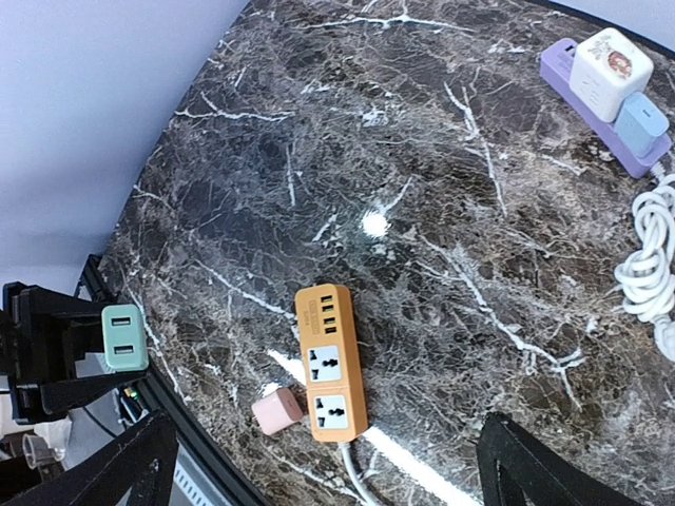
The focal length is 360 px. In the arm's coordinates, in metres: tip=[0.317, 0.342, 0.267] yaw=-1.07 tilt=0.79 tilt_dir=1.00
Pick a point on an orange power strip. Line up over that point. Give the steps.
Orange power strip: pixel (335, 395)
Going straight down, the gripper lands at: (448, 362)
Gap right in the image ≈ -0.105 m
Gap up in the image ≈ -0.029 m
Image right, in the arm's axes = (cos(yaw), sin(yaw)) = (cos(-1.07), sin(-1.07)) = (0.480, -0.877)
Image up, in the arm's axes = (-sin(yaw), cos(yaw)) = (0.877, 0.480)
Move = gap right × image right + gap up × image up = -0.105 × (0.480, -0.877) + (-0.029) × (0.877, 0.480) = (-0.076, 0.078) m
Goal = tip + move = (0.317, 0.342) + (-0.076, 0.078) = (0.241, 0.420) m
Distance to move = √((-0.076)² + 0.078²) = 0.109 m
Lined up before the move (within 0.02 m)? 0.109 ≥ 0.02, so no
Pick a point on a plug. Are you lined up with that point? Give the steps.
Plug: pixel (124, 347)
Going straight down, the gripper lands at: (448, 362)
Gap right in the image ≈ -0.160 m
Gap up in the image ≈ 0.018 m
Image right, in the arm's axes = (cos(yaw), sin(yaw)) = (cos(-1.07), sin(-1.07)) = (0.480, -0.877)
Image up, in the arm's axes = (-sin(yaw), cos(yaw)) = (0.877, 0.480)
Move = gap right × image right + gap up × image up = -0.160 × (0.480, -0.877) + 0.018 × (0.877, 0.480) = (-0.061, 0.149) m
Goal = tip + move = (0.317, 0.342) + (-0.061, 0.149) = (0.256, 0.491) m
Distance to move = √((-0.061)² + 0.149²) = 0.161 m
Lined up (within 0.02 m)? 0.161 ≥ 0.02, so no
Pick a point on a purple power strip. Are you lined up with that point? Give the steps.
Purple power strip: pixel (559, 57)
Going straight down, the gripper lands at: (448, 362)
Gap right in the image ≈ 0.159 m
Gap up in the image ≈ 0.286 m
Image right, in the arm's axes = (cos(yaw), sin(yaw)) = (cos(-1.07), sin(-1.07)) = (0.480, -0.877)
Image up, in the arm's axes = (-sin(yaw), cos(yaw)) = (0.877, 0.480)
Move = gap right × image right + gap up × image up = 0.159 × (0.480, -0.877) + 0.286 × (0.877, 0.480) = (0.327, -0.002) m
Goal = tip + move = (0.317, 0.342) + (0.327, -0.002) = (0.644, 0.340) m
Distance to move = √(0.327² + (-0.002)²) = 0.327 m
Lined up (within 0.02 m)? 0.327 ≥ 0.02, so no
